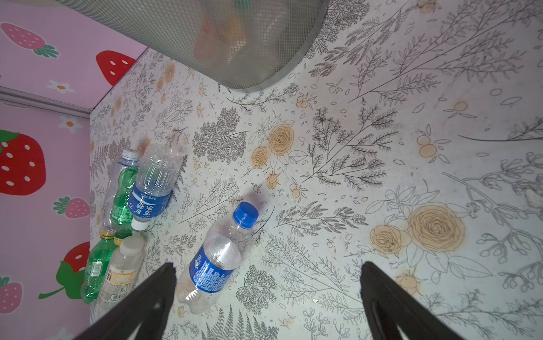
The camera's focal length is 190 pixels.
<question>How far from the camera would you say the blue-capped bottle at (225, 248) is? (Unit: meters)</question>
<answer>About 0.235 m.</answer>
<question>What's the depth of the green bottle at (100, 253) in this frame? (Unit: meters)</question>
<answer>About 0.449 m.</answer>
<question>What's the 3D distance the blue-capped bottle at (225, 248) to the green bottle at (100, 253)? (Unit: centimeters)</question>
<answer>About 41.7 cm.</answer>
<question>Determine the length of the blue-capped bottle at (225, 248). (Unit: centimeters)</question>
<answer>About 15.1 cm.</answer>
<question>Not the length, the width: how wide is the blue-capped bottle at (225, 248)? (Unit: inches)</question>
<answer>About 2.1 in.</answer>
